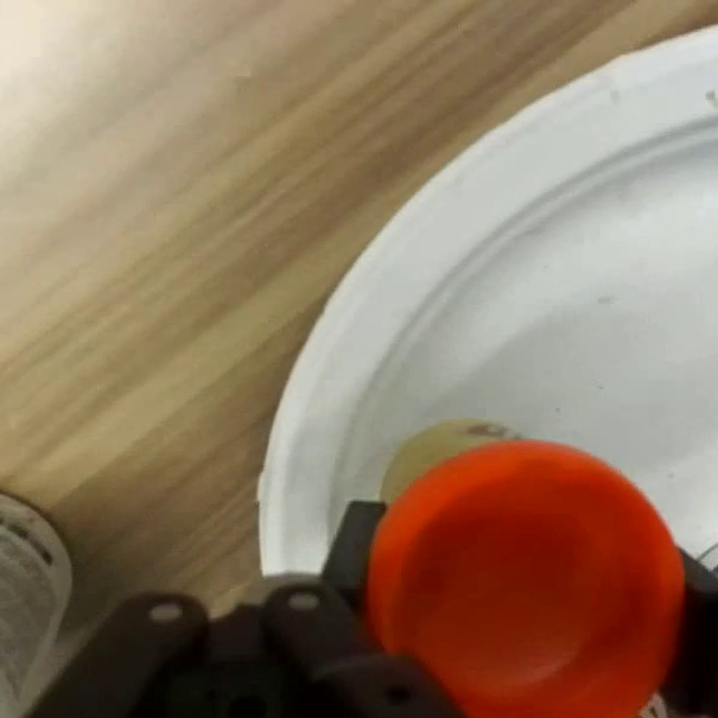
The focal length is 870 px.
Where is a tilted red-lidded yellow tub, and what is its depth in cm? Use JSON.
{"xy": [521, 599], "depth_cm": 14.1}
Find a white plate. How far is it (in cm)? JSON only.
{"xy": [704, 297], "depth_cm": 19.8}
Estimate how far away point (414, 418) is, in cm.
20.3
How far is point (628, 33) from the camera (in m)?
0.18
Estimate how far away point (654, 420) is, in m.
0.21
